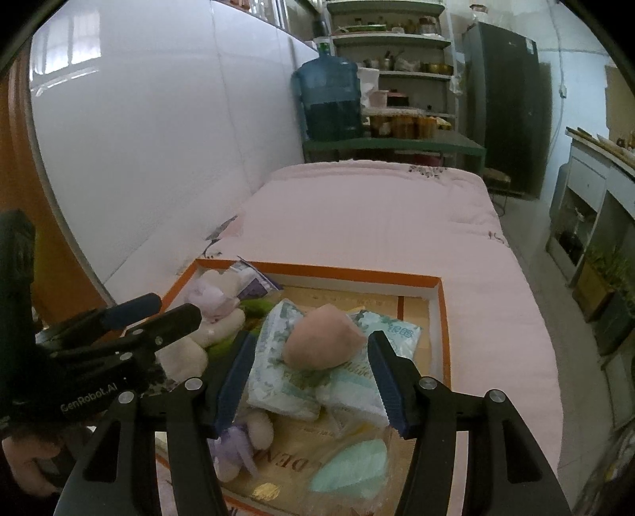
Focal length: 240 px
Question: What's the camera's distance to the box @ (441, 319)?
Answer: About 193 mm from the camera.

Question: Say whether the small purple-dressed plush @ (238, 441) is located less than 200 mm from the camera that shot this.
Answer: Yes

Question: Point (192, 255) or point (282, 473), farther from camera?
Answer: That's point (192, 255).

Question: What's the range from the camera to point (516, 230)?
Answer: I'd estimate 1186 mm.

Question: the depth at the pink soft ball @ (322, 341)?
Answer: Roughly 140 mm from the viewpoint.

Question: Compute the depth of point (342, 245) in camera coordinates.
Answer: 336 mm from the camera.

Question: Which sits in front relative to the camera, point (480, 231) or point (278, 360)?
Answer: It's point (278, 360).

